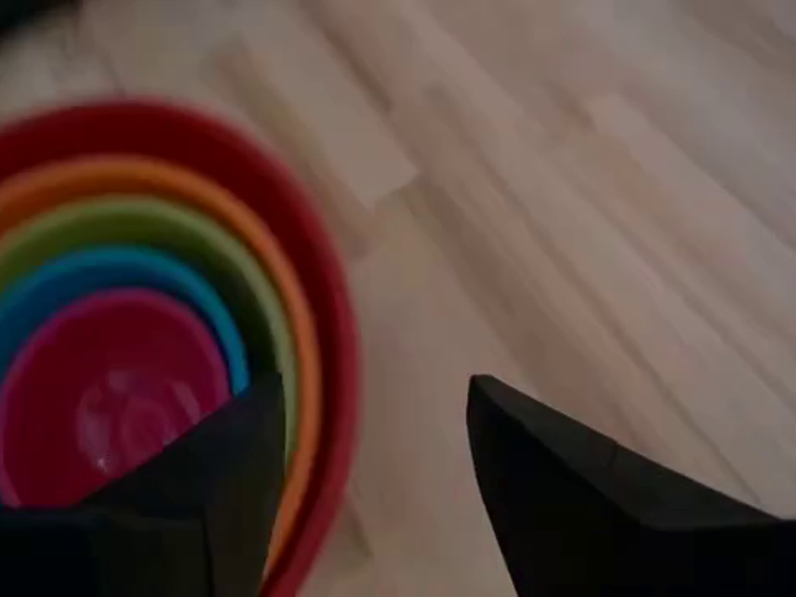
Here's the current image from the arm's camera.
<question>Hey, is the red bowl at 125,130 within 0.1 metres of your fingertips right now? Yes or no?</question>
<answer>No</answer>
